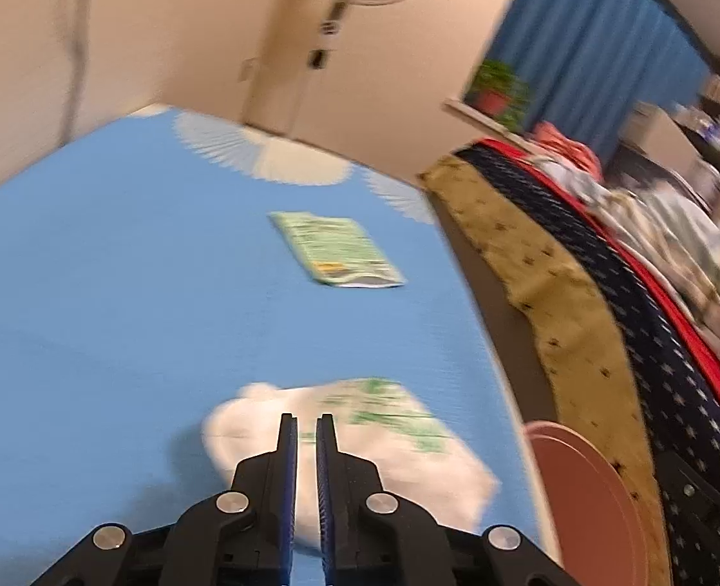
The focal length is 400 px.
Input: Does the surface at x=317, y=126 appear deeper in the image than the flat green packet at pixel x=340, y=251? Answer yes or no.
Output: Yes
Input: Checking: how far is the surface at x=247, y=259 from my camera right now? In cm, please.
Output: 30.8cm
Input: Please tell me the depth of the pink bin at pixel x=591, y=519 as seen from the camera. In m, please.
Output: 0.362m
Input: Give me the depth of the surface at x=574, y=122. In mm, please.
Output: 2055mm
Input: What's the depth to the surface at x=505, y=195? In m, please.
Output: 0.852m
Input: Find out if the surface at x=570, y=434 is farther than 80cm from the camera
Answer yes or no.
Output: No
